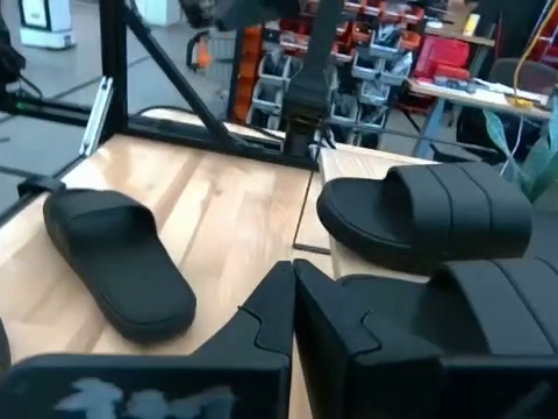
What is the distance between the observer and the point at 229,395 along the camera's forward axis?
37 millimetres

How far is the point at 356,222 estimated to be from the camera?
282 mm

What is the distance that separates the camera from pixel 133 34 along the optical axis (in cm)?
67.6

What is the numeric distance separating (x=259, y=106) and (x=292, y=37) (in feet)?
1.455

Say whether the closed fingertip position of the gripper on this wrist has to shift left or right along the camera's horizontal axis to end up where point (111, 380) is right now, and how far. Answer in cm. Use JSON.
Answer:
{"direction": "left", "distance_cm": 2.0}

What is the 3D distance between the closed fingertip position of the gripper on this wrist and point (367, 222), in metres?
0.187

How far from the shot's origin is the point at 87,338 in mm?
350

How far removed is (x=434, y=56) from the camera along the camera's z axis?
2532mm

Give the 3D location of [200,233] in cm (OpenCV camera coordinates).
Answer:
(-11.0, 3.3, 53.0)

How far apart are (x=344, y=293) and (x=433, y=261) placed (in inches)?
8.23

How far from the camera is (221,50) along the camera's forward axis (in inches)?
107.29

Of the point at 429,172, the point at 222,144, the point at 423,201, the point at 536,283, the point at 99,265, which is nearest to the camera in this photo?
the point at 536,283

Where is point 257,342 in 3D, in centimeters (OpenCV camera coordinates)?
(-0.4, 2.1, 6.1)

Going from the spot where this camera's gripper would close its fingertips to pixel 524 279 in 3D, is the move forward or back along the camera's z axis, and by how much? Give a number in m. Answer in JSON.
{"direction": "forward", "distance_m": 0.088}

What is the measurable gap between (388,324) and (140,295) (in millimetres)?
344

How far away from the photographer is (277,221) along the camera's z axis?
591 millimetres

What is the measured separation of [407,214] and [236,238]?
0.287 metres

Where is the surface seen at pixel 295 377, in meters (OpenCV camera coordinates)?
(0.016, 0.159, 0.361)

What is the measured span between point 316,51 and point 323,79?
4.7 centimetres

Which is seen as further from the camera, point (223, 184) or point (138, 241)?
point (223, 184)

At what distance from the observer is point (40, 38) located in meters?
4.140

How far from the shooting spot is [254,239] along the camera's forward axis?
543 millimetres

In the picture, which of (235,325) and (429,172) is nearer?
(235,325)

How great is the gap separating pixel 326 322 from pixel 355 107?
241.3 cm

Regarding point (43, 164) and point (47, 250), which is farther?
point (43, 164)

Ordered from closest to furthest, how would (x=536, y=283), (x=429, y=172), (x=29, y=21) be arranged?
(x=536, y=283) < (x=429, y=172) < (x=29, y=21)

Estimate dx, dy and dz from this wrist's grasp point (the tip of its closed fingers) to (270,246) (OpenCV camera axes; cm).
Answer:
(-1.6, 3.1, 42.4)
